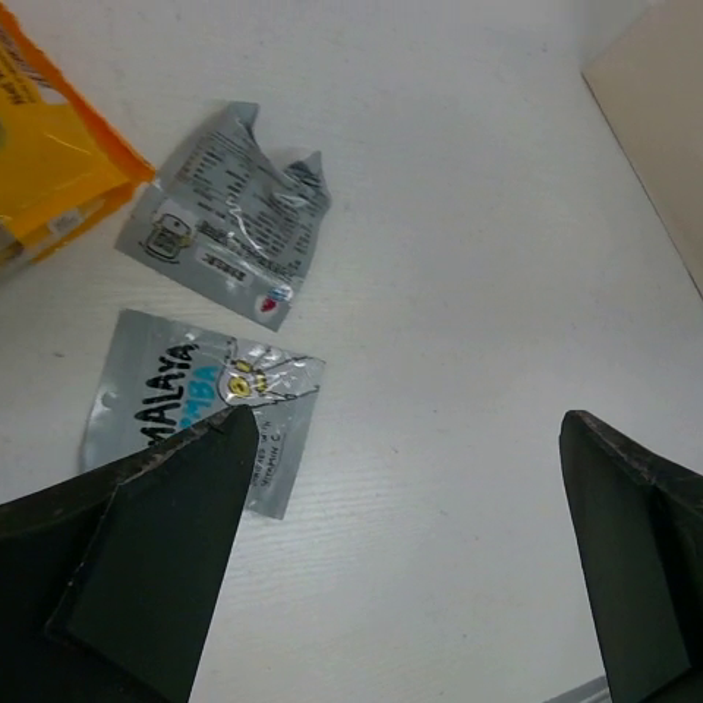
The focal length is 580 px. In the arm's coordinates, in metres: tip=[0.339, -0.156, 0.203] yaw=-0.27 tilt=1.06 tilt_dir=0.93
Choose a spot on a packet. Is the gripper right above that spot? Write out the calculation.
Packet: at (226, 223)
Going straight down, the gripper lands at: (227, 407)
Offset right in the picture ≈ -0.005 m
Offset up in the picture ≈ 0.097 m
Picture right, in the arm's axes = (cos(yaw), sin(yaw)) = (cos(-0.27), sin(-0.27)) = (0.964, -0.267)
Picture up, in the arm's axes = (-sin(yaw), cos(yaw)) = (0.267, 0.964)
Move = offset right × picture right + offset up × picture up = -0.005 × (0.964, -0.267) + 0.097 × (0.267, 0.964) = (0.021, 0.095) m
Target = tip + move = (0.339, -0.156) + (0.021, 0.095) = (0.360, -0.061) m
Length of the move = √(0.021² + 0.095²) = 0.097 m
Lined up (within 0.02 m)? 0.097 ≥ 0.02, so no
